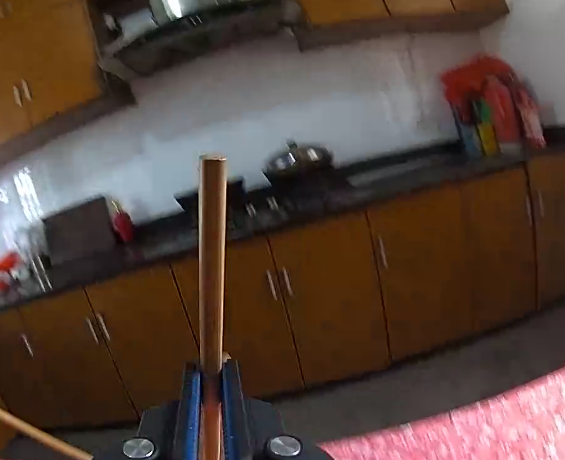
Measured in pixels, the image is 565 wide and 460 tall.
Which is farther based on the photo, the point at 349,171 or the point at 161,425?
the point at 349,171

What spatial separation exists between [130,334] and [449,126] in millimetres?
1924

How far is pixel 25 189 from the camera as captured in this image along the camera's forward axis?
186.8 cm

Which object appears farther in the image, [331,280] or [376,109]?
[376,109]

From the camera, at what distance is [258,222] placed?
145.9 cm

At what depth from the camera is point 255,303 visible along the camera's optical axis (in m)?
1.446

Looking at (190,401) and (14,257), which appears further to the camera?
(14,257)

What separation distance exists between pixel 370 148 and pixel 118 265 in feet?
4.440

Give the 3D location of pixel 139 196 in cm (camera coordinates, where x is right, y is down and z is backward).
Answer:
(-74.0, -18.5, -190.9)

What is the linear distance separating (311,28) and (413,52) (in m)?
0.715

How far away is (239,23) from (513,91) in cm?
131.8

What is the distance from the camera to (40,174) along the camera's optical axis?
6.107 feet

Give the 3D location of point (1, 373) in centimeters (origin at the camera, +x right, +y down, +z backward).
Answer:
(-138.3, 69.7, -143.4)

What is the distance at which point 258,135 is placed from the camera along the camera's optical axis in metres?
1.903

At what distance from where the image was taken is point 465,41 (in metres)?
1.883

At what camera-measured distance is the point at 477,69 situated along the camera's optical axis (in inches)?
68.27

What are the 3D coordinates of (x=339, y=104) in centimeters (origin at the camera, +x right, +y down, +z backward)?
(30.8, -64.5, -190.3)

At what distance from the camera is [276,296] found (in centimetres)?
144.9

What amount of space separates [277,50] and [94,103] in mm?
945

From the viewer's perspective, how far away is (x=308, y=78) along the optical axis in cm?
187.5

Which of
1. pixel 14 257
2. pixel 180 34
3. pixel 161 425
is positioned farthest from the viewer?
pixel 14 257

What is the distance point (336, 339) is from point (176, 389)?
2.334 ft

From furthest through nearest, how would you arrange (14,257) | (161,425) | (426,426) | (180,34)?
(14,257) → (180,34) → (426,426) → (161,425)
